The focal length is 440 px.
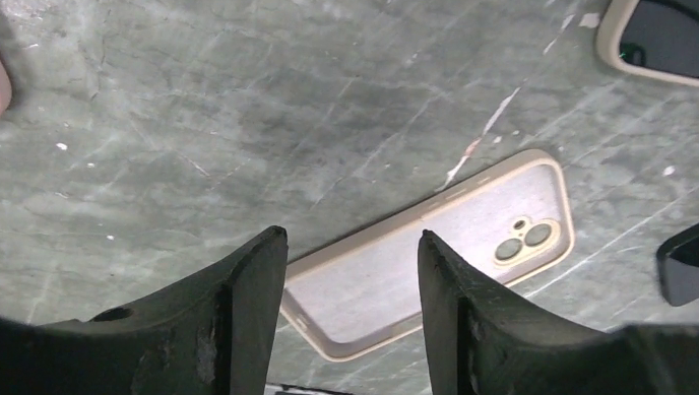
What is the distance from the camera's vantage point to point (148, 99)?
15.8cm

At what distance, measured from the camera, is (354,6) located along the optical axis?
0.152 m

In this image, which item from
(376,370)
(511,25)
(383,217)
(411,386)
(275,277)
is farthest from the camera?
(411,386)

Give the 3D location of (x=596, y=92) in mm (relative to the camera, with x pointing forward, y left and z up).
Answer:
(191, -112, 47)

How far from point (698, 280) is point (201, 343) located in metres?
0.335

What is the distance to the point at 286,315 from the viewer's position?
0.760 feet

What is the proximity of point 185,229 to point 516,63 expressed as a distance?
0.158 m

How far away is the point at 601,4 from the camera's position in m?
0.167

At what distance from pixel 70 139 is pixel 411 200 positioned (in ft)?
0.462

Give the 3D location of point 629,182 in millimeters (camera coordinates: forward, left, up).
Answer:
(228, -151, 8)

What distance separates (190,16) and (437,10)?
0.086 m

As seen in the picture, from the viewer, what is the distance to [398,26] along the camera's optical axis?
0.159 m

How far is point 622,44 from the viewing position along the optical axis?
6.53 inches

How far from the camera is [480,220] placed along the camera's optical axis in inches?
8.76

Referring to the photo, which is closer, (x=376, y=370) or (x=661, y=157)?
(x=661, y=157)

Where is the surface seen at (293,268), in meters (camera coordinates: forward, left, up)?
(0.218, 0.027, -0.035)

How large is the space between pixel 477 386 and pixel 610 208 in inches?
8.28

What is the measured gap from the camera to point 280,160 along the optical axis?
183 mm

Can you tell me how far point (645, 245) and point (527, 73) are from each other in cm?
16.1

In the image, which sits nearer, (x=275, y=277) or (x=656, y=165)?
(x=275, y=277)

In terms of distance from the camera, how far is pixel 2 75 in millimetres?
143

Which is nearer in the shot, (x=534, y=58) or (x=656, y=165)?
(x=534, y=58)

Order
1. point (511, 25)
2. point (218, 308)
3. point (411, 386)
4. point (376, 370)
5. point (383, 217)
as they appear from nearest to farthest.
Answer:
point (218, 308), point (511, 25), point (383, 217), point (376, 370), point (411, 386)
